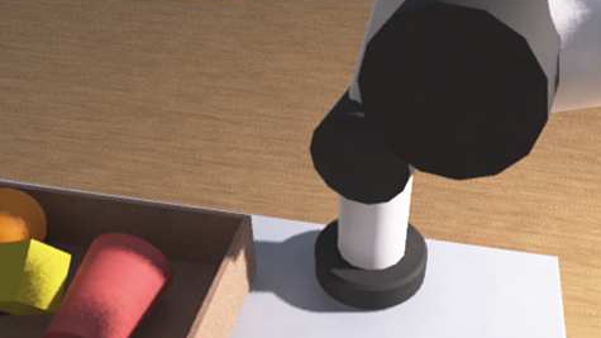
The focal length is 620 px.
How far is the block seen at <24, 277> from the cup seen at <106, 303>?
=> approx. 66 mm
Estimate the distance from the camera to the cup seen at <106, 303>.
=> approx. 522 mm
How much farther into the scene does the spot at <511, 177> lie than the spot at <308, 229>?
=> approx. 1074 mm
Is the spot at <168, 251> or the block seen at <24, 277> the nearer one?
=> the block seen at <24, 277>
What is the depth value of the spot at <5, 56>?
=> approx. 2426 mm
